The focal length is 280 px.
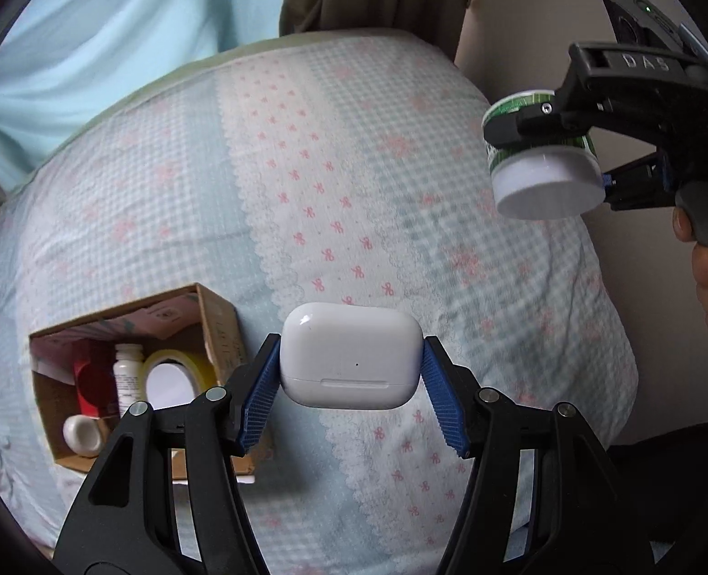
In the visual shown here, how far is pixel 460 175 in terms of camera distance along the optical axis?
0.370m

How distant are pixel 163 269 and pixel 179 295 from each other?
0.133 m

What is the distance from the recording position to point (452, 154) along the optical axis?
0.378 m

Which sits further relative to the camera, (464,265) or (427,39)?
(427,39)

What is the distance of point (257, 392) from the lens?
0.081 metres

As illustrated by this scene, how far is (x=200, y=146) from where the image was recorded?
1.157 feet

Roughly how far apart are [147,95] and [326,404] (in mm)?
696

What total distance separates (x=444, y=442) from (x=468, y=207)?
12.22 inches

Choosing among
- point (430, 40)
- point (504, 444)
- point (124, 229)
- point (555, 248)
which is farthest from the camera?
point (430, 40)

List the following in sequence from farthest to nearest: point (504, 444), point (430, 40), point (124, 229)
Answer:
point (430, 40) > point (124, 229) > point (504, 444)

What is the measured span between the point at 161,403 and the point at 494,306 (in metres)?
0.413

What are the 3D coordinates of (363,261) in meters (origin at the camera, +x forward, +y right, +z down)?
(0.333, 0.011, -0.031)

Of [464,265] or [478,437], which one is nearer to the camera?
[478,437]

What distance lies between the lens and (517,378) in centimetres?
30.1

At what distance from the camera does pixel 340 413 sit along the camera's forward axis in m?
0.290

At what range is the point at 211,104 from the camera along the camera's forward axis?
375mm

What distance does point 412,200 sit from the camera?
1.167 feet

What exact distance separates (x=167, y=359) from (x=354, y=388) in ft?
0.832

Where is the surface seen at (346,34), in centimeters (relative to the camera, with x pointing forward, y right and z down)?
(45.4, -1.7, -58.8)

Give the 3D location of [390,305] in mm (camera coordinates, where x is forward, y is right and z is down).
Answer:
(325, 42, 22)

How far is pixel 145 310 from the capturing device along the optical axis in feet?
0.703

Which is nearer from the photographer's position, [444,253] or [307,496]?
[307,496]

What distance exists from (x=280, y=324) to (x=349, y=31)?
2.240 feet
